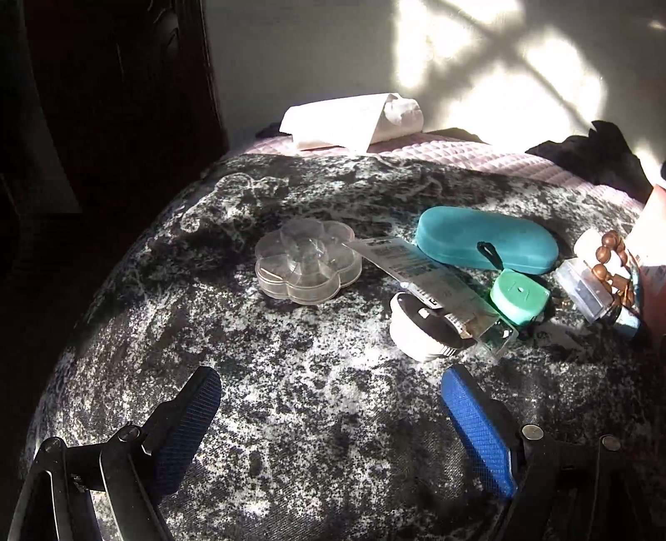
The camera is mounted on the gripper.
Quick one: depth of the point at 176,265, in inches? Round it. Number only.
11

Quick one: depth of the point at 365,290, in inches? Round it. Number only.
10

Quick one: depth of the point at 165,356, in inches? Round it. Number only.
8

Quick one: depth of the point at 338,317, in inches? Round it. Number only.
9

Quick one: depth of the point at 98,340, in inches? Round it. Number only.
9

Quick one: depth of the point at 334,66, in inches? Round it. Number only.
21

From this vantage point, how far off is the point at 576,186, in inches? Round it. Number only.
16

